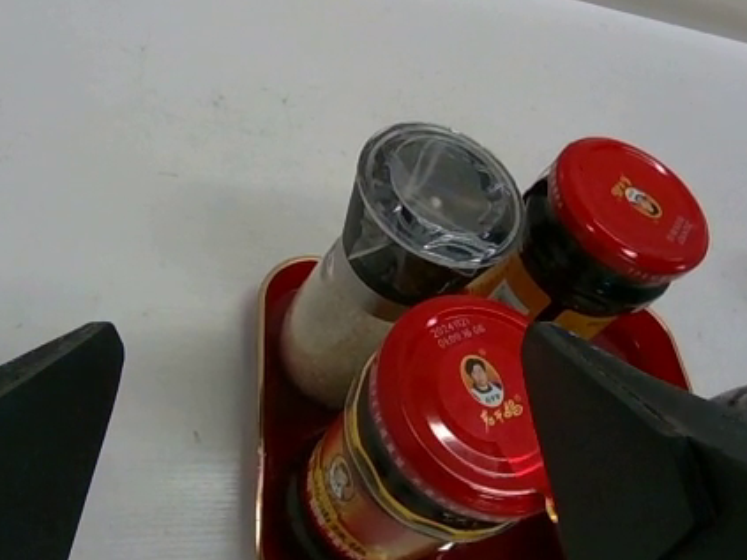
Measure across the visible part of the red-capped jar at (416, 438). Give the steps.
True span ≈ 6.1 cm
Opposite edges: (380, 349), (460, 542)
Span in pixels = √((460 − 380)² + (542 − 349)²) = 209 px
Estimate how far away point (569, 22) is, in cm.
60.1
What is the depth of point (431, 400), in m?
0.184
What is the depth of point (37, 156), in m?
0.360
